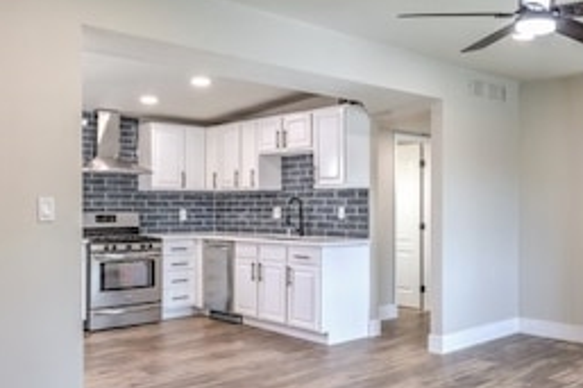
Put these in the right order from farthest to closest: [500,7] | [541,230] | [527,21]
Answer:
[541,230]
[500,7]
[527,21]

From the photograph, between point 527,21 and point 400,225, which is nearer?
point 527,21

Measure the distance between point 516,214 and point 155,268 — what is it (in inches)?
155

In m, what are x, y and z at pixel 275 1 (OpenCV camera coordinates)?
(-0.08, -1.14, 3.78)

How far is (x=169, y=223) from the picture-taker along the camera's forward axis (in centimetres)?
827

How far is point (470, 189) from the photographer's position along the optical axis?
5.61 meters

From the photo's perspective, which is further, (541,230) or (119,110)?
(119,110)

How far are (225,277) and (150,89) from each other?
2.19 meters

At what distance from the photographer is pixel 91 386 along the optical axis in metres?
4.59

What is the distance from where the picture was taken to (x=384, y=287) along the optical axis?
7.03 m

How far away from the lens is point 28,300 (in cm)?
314

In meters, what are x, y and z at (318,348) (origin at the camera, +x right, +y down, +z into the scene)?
(0.27, 1.40, 5.69)

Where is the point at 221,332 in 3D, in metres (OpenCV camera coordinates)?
(-0.69, 1.42, 6.52)

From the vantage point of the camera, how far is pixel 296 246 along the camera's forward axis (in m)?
6.05

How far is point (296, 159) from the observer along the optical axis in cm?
741

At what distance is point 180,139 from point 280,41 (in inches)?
161

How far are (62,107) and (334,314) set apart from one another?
11.1 feet

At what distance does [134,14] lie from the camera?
136 inches

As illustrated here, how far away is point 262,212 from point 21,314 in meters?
4.84

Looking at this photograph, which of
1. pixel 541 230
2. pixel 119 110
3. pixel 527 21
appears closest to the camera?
pixel 527 21

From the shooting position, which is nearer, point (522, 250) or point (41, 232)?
point (41, 232)

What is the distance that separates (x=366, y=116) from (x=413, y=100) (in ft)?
3.79

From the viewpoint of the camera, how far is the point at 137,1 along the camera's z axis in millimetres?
3462
